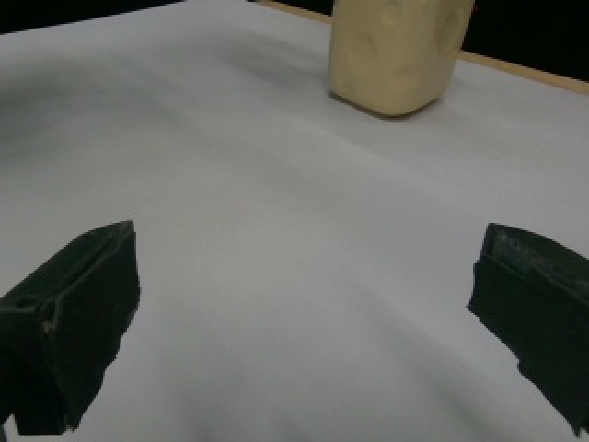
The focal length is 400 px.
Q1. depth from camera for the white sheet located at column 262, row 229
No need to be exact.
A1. About 22cm.

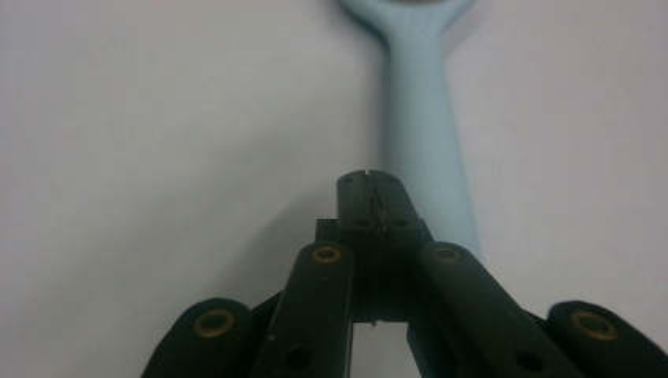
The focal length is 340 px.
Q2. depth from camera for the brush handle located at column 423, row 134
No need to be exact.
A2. About 12cm.

